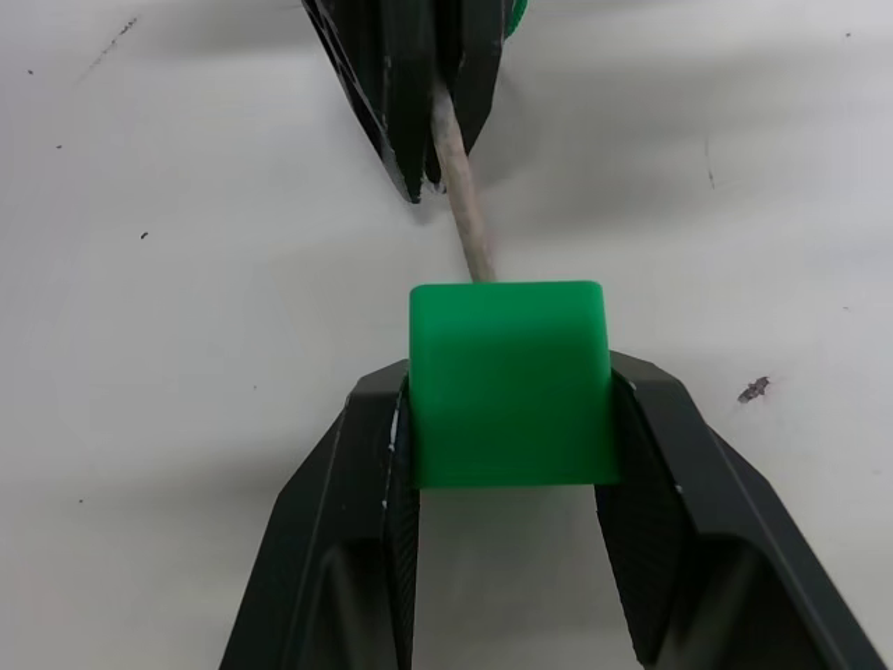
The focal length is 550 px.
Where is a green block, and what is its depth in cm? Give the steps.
Pixel: (508, 384)
Edge pixels: (507, 282), (514, 485)
Apparent size = sqrt((514 - 507)**2 + (485 - 282)**2) = 203 px
Real size ~ 2.9 cm
Depth = focal length * real size / apparent size = 550 * 2.9 / 203 = 7.9 cm
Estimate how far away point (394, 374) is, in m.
0.084
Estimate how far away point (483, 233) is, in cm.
10.3
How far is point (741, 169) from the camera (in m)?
0.116
